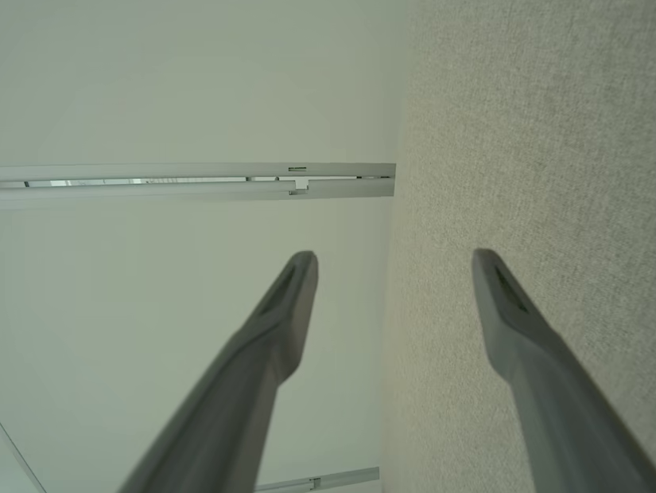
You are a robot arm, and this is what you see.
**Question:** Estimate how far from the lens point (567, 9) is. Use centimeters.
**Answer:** 14.5 centimeters.

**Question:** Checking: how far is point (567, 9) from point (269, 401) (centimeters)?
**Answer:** 18.0 centimeters.

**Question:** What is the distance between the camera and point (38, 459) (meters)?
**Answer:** 1.146 meters.

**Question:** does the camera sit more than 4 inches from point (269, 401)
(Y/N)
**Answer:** N.

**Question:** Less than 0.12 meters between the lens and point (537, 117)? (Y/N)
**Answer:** N.

